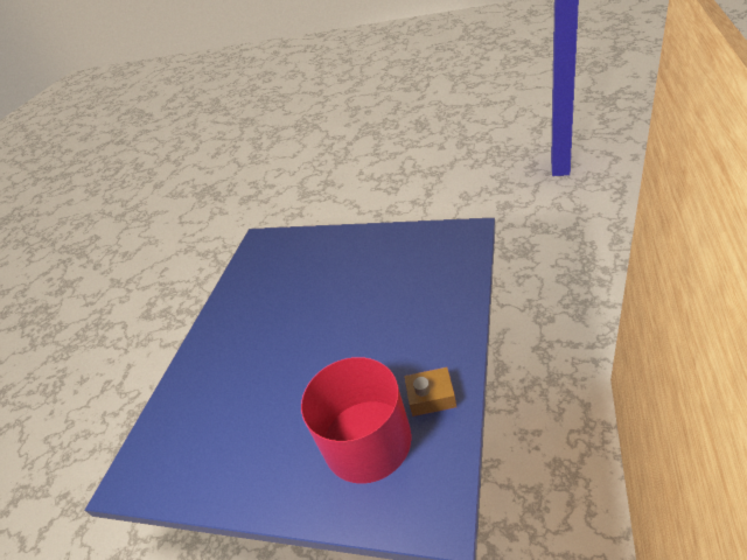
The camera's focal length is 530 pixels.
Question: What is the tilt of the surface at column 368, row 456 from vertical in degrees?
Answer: 0

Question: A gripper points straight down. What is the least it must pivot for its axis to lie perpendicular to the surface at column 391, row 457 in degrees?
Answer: 90

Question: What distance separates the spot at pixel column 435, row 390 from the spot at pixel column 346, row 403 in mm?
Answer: 165

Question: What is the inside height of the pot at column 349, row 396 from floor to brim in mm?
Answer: 128

